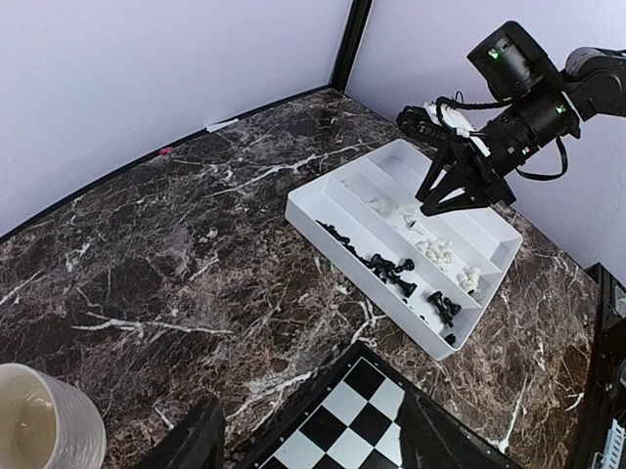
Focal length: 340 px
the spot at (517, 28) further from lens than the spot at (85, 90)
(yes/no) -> no
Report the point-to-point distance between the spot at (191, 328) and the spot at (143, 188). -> Estimated: 21.1 cm.
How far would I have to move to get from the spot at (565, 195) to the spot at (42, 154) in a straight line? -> Around 87.0 cm, point to point.
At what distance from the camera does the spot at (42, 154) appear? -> Approximately 32.6 cm.
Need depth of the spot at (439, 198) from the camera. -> Maybe 34.5 cm.
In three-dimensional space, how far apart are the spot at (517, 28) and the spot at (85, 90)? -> approx 47.8 cm
